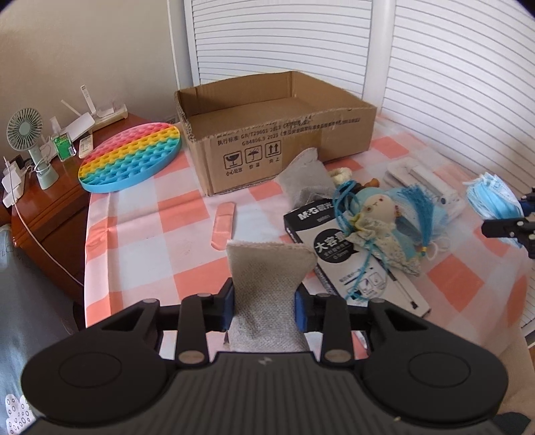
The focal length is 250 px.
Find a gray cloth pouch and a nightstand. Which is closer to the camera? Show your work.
Gray cloth pouch: pixel (305, 181), depth ~ 25.8 cm
Nightstand: pixel (54, 213), depth ~ 39.4 cm
Depths: 25.8 < 39.4
Closer to the camera: gray cloth pouch
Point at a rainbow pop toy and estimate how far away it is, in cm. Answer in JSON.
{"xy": [140, 151], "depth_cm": 35.9}
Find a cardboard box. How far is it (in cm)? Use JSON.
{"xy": [251, 148], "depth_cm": 26.7}
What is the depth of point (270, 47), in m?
0.60
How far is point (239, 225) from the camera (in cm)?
26.5
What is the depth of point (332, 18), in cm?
43.3
